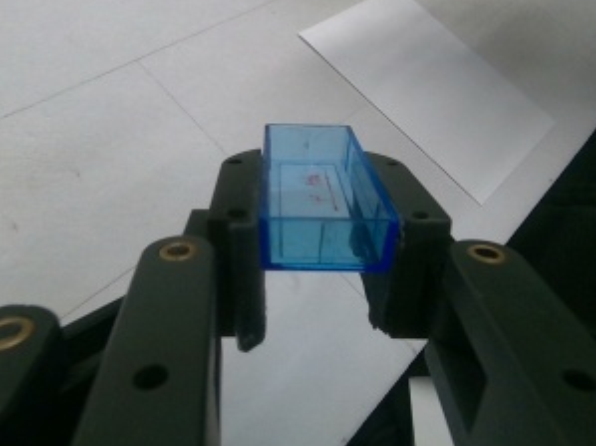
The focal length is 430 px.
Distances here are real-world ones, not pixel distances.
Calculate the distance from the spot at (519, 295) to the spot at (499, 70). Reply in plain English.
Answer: The 3D distance between the spot at (519, 295) and the spot at (499, 70) comes to 28.0 cm.
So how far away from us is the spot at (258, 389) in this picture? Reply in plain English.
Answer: The camera sees the spot at (258, 389) at a depth of 16.6 cm.
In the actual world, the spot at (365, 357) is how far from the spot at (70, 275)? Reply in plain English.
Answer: A string stretched from the spot at (365, 357) to the spot at (70, 275) would measure 12.5 cm.
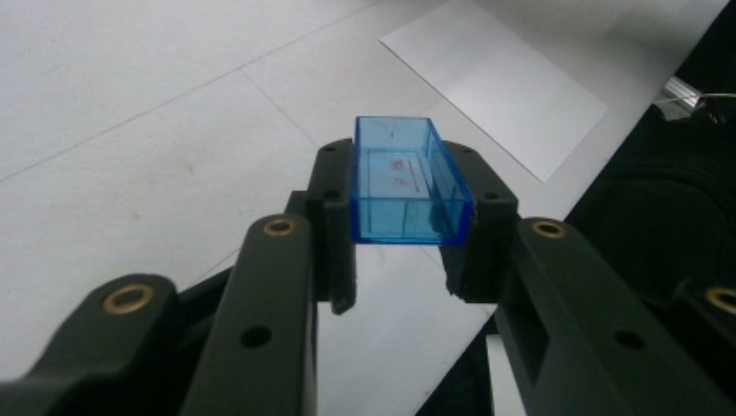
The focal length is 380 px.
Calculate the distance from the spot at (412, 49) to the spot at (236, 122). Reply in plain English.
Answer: The 3D distance between the spot at (412, 49) and the spot at (236, 122) comes to 13.5 cm.
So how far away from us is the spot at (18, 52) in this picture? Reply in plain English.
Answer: The camera sees the spot at (18, 52) at a depth of 19.7 cm.
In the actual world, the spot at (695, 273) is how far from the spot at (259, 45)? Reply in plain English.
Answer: A string stretched from the spot at (695, 273) to the spot at (259, 45) would measure 30.2 cm.
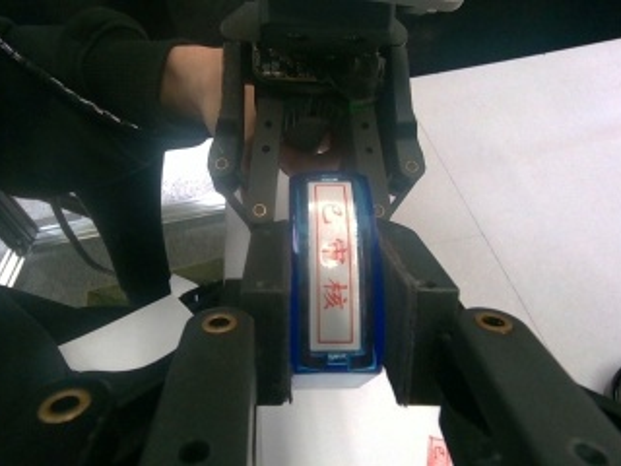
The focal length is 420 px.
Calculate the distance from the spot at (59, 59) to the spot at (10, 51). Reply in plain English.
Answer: The 3D distance between the spot at (59, 59) and the spot at (10, 51) comes to 3.1 cm.
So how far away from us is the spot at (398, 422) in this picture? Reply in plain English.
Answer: The camera sees the spot at (398, 422) at a depth of 23.8 cm.
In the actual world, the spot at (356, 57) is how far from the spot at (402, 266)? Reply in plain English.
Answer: A string stretched from the spot at (356, 57) to the spot at (402, 266) would measure 10.5 cm.
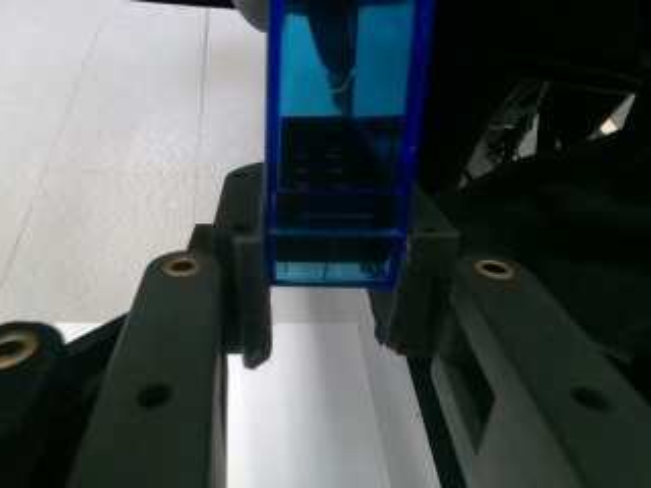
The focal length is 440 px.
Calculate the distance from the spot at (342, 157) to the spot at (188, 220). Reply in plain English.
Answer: The 3D distance between the spot at (342, 157) and the spot at (188, 220) comes to 18.4 cm.
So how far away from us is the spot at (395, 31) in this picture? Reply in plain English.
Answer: The camera sees the spot at (395, 31) at a depth of 8.3 cm.
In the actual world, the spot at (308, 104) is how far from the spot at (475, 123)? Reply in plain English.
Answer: A string stretched from the spot at (308, 104) to the spot at (475, 123) would measure 36.3 cm.
